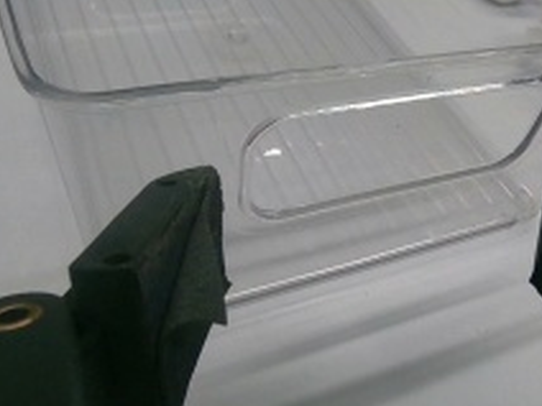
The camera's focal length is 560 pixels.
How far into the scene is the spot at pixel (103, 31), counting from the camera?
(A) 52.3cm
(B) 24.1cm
B

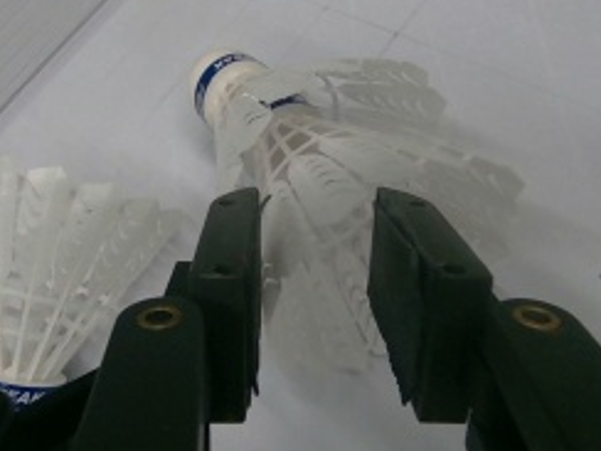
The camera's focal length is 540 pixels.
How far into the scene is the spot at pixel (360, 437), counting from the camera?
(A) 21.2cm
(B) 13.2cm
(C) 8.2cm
B

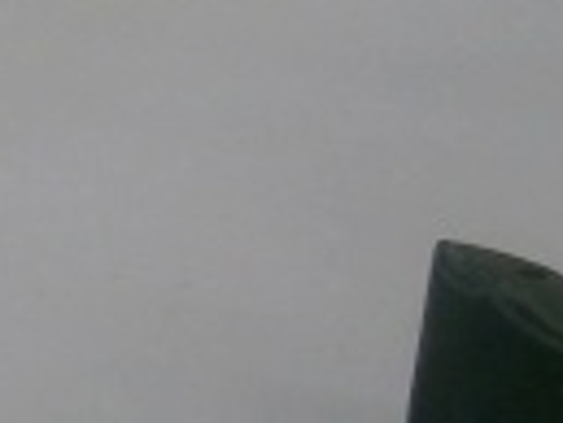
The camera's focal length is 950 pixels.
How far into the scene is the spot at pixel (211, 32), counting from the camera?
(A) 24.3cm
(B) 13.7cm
A

